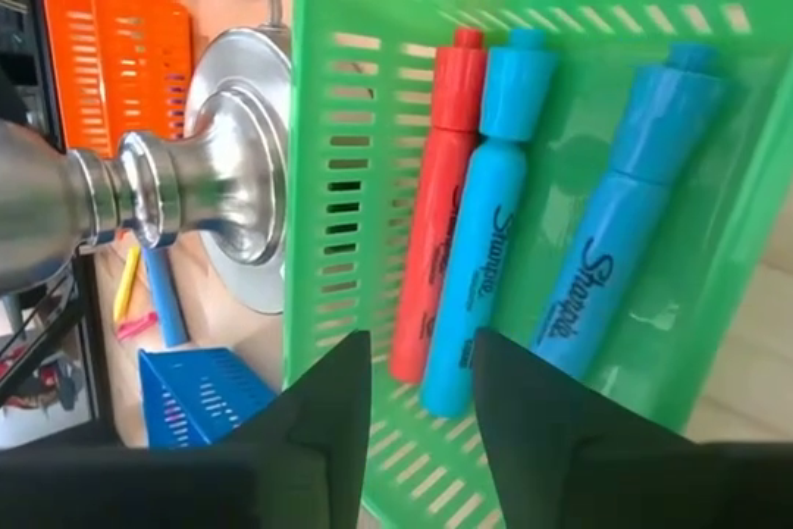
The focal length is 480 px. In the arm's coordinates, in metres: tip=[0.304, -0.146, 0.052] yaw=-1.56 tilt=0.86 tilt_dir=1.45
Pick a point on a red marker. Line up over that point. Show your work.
Red marker: at (433, 221)
Spot straight below the gripper: (535, 305)
Gap right in the image ~ -0.034 m
Gap up in the image ~ 0.021 m
Image right, in the arm's axes = (cos(yaw), sin(yaw)) = (cos(-1.56), sin(-1.56)) = (0.011, -1.000)
Image up, in the arm's axes = (-sin(yaw), cos(yaw)) = (1.000, 0.011)
Move = gap right * image right + gap up * image up = -0.034 * (0.011, -1.000) + 0.021 * (1.000, 0.011) = (0.021, 0.034) m
Goal = tip + move = (0.304, -0.146) + (0.021, 0.034) = (0.325, -0.112) m
Distance to move = sqrt(0.021**2 + 0.034**2) = 0.040 m
Lined up already (within 0.02 m)? 0.040 >= 0.02, so no
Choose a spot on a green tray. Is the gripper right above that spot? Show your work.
Green tray: at (332, 191)
Spot straight below the gripper: (535, 305)
Gap right in the image ~ -0.056 m
Gap up in the image ~ 0.031 m
Image right, in the arm's axes = (cos(yaw), sin(yaw)) = (cos(-1.56), sin(-1.56)) = (0.011, -1.000)
Image up, in the arm's axes = (-sin(yaw), cos(yaw)) = (1.000, 0.011)
Move = gap right * image right + gap up * image up = -0.056 * (0.011, -1.000) + 0.031 * (1.000, 0.011) = (0.030, 0.056) m
Goal = tip + move = (0.304, -0.146) + (0.030, 0.056) = (0.334, -0.090) m
Distance to move = sqrt(0.030**2 + 0.056**2) = 0.064 m
Lined up (within 0.02 m)? 0.064 >= 0.02, so no
